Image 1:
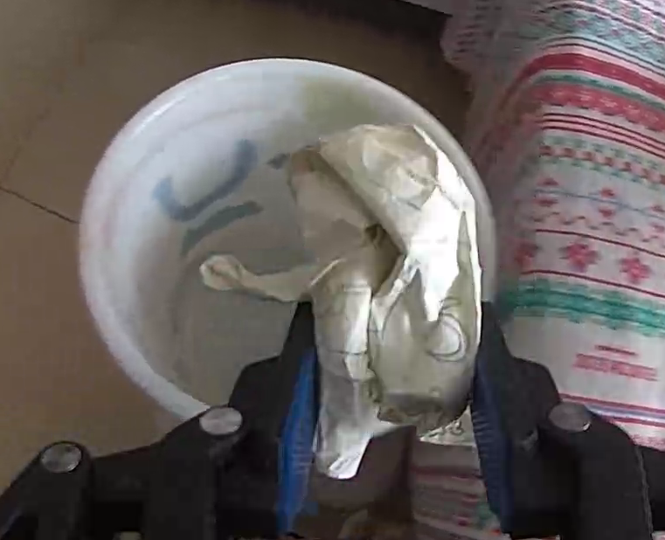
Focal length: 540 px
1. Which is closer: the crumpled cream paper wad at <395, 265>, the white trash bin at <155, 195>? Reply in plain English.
Going with the crumpled cream paper wad.
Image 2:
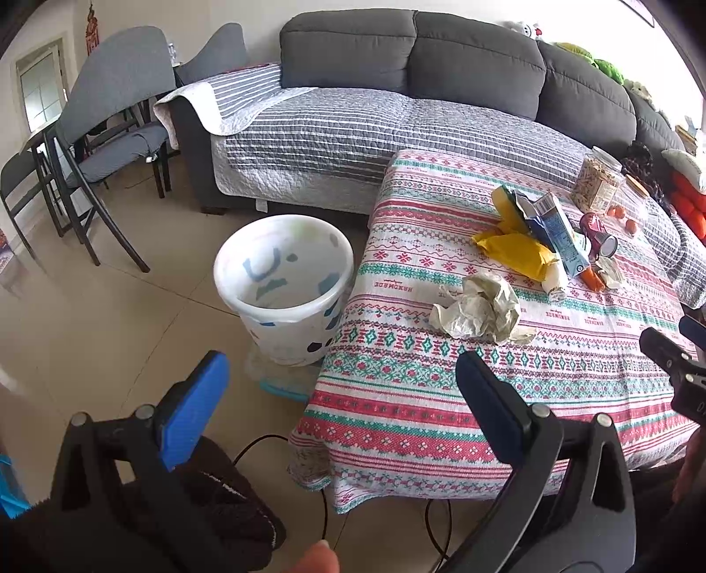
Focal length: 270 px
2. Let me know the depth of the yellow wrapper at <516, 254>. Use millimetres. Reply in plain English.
Close to 277 millimetres.
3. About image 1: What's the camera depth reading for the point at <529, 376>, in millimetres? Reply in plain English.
The camera is 91 millimetres from the point at <529, 376>.
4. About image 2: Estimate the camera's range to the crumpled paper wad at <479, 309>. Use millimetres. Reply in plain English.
Roughly 229 millimetres.
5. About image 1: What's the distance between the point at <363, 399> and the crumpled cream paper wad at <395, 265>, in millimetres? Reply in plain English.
Straight line: 30 millimetres.
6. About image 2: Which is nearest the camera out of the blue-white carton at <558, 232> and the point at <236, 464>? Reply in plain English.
the blue-white carton at <558, 232>
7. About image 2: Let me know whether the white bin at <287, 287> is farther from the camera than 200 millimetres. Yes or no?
Yes.
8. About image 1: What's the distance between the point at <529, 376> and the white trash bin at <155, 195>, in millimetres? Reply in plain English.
The distance is about 234 millimetres.
